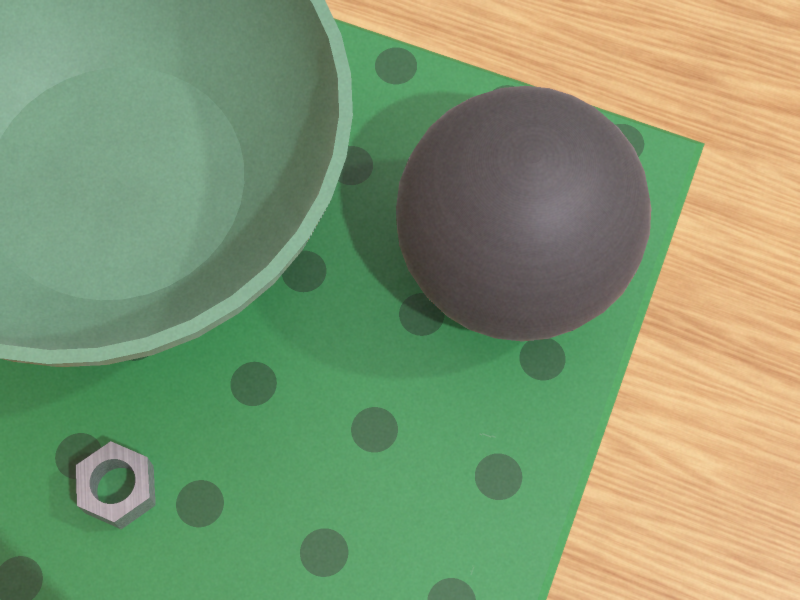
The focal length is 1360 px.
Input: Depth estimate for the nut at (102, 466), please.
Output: Roughly 30.7 centimetres.
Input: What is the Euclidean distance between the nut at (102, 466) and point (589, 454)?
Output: Roughly 11.1 centimetres.
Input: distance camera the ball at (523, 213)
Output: Roughly 27.6 centimetres.
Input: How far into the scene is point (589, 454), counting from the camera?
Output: Roughly 31.4 centimetres.
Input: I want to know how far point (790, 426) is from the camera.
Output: Roughly 102.5 centimetres.
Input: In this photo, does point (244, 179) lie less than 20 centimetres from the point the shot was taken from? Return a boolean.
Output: False
